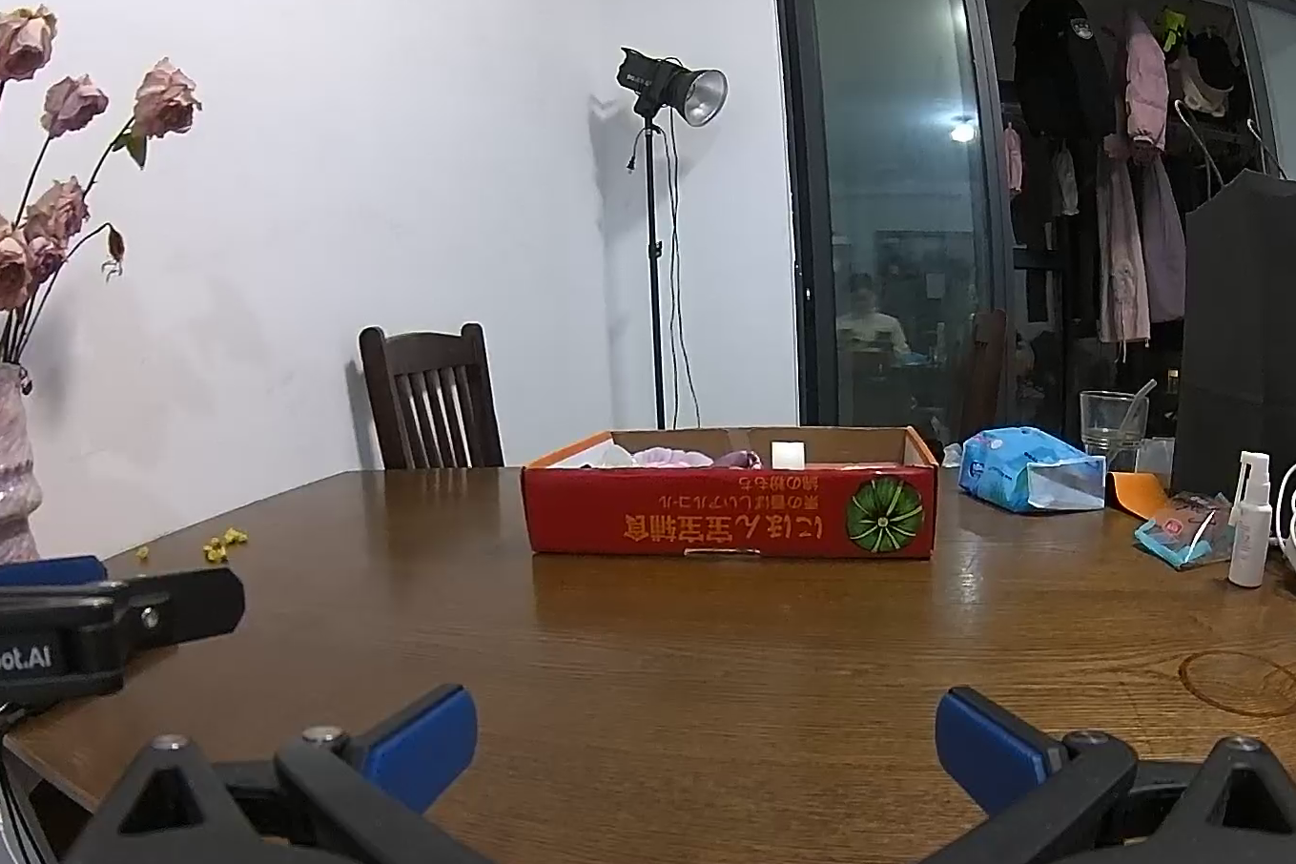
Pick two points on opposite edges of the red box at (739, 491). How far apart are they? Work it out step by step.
Actual size ≈ 30.9 cm
Edges: (522, 489), (935, 494)
Size in pixels = √((935 − 522)² + (494 − 489)²) = 413 px
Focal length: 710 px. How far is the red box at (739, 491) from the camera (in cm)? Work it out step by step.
Depth = focal length × actual size / size in pixels = 710 × 30.9 / 413 = 53.1 cm
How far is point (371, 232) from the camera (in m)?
1.058
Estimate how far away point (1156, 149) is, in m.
2.020
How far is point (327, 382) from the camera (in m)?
1.004
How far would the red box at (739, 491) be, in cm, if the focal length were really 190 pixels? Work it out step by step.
Depth = focal length × actual size / size in pixels = 190 × 30.9 / 413 = 14.2 cm
